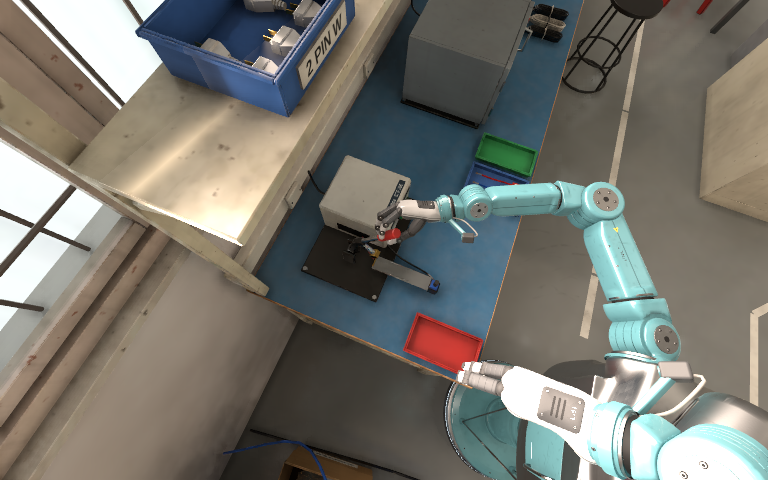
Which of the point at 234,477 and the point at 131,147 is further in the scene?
the point at 234,477

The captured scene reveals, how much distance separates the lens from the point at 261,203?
0.35 m

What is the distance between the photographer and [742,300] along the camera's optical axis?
6.271ft

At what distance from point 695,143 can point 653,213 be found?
0.70 meters

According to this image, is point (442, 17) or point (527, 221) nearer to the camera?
point (442, 17)

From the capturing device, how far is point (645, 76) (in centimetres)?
250.8

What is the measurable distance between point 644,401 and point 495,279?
0.75 meters

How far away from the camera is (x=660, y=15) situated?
2.76 m

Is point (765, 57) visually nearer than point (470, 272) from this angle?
No

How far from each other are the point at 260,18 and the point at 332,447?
1713 millimetres

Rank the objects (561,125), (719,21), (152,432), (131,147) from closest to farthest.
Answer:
(131,147) < (152,432) < (561,125) < (719,21)

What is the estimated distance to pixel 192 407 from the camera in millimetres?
1011

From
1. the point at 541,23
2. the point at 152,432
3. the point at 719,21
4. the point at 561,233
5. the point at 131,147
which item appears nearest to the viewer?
the point at 131,147

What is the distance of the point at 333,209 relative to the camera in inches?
38.62

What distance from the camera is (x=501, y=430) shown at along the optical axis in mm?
1239

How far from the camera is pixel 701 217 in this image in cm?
209.5

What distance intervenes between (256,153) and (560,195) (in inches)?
25.99

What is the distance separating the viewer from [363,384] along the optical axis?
66.45 inches

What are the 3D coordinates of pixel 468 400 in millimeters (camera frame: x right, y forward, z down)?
(361, 1431, 685)

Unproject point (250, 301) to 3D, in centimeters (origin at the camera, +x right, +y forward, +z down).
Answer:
(-44.6, 112.0, 20.5)

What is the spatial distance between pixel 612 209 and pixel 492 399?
1026 millimetres

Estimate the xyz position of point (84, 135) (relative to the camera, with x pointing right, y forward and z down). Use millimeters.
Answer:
(-415, 465, -145)

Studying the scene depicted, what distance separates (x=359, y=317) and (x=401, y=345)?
0.15 m
